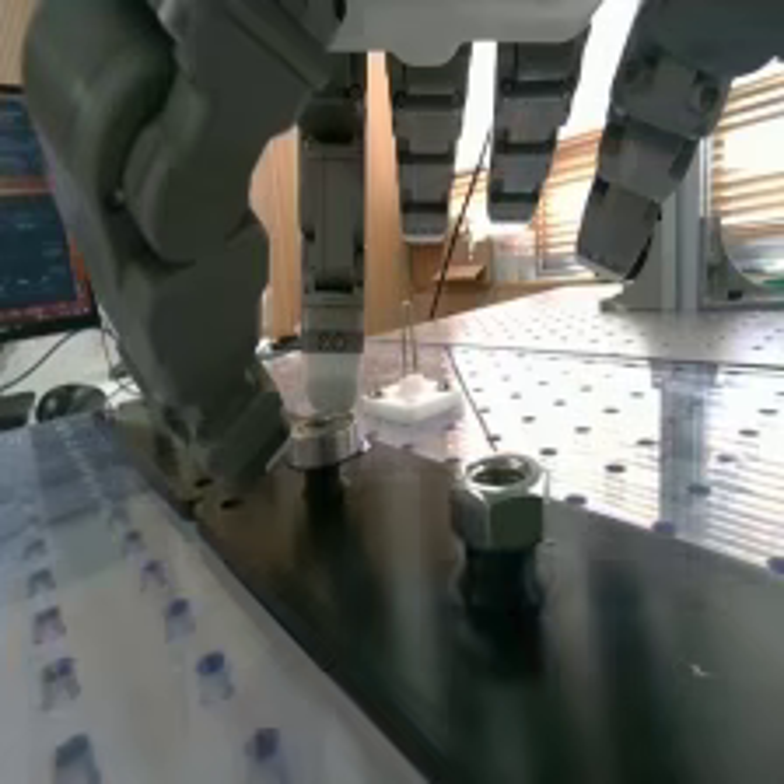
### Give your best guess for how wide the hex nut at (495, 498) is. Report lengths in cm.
Approximately 1.6cm.

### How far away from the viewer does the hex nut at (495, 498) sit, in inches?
Approximately 3.5in.

